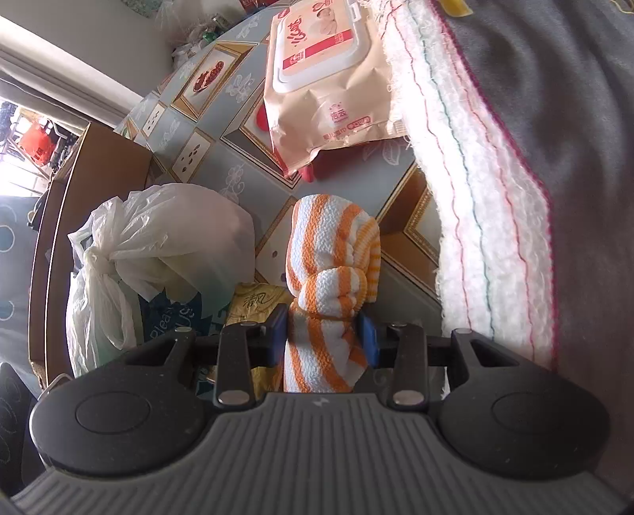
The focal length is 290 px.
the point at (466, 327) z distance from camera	11 centimeters
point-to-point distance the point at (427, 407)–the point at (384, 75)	17 centimeters
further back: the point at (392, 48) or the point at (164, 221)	the point at (164, 221)
